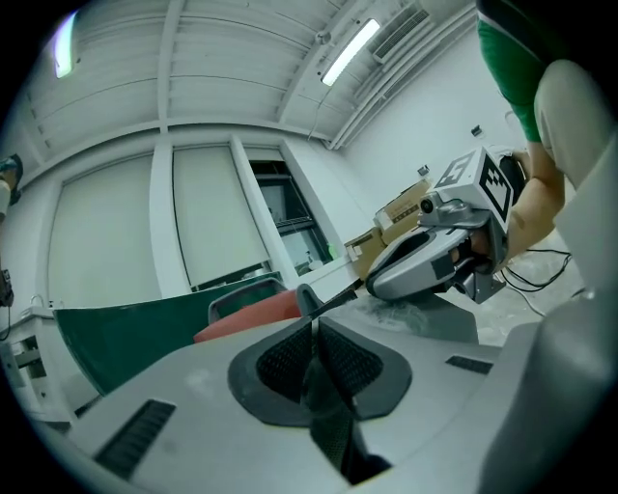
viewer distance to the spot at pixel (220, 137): 150.6 cm.
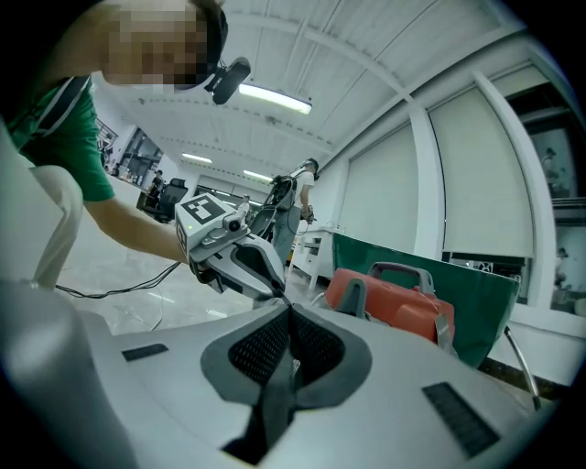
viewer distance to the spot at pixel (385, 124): 150.1 cm.
